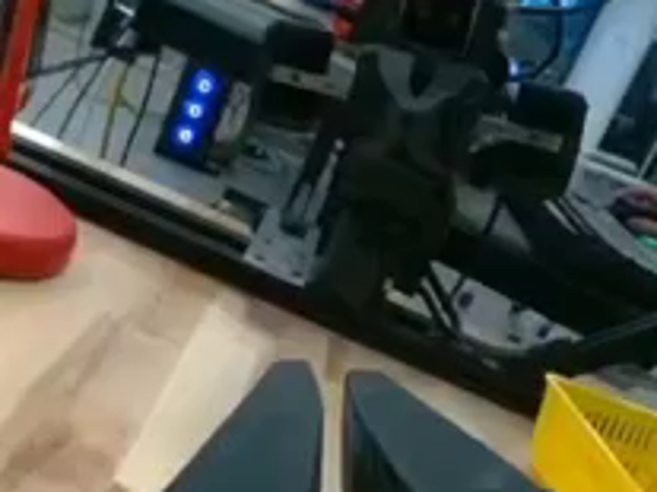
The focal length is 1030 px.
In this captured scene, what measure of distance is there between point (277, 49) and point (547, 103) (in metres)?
0.162

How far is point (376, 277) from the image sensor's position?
76.2 cm

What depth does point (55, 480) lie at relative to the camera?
16.85 inches

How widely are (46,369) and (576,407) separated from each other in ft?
1.096

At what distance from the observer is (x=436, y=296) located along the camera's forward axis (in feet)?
2.767

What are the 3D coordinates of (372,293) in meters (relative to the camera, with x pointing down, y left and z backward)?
(0.035, -0.030, -0.763)

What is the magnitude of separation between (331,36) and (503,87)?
10.5 cm

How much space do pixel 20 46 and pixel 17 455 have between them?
0.291 m

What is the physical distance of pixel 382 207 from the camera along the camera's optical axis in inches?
29.39

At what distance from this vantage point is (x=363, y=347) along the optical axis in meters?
0.765

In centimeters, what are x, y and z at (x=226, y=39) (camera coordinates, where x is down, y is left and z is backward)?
(-22.1, 11.1, -109.4)

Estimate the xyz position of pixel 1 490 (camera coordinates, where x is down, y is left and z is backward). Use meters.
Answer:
(0.099, 0.133, -0.408)

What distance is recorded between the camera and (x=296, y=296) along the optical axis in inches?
29.96

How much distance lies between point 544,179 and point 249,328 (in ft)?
0.686

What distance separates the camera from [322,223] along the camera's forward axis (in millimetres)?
811

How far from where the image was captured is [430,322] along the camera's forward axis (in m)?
0.817

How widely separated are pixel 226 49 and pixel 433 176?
0.446 meters

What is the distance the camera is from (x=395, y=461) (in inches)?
3.32
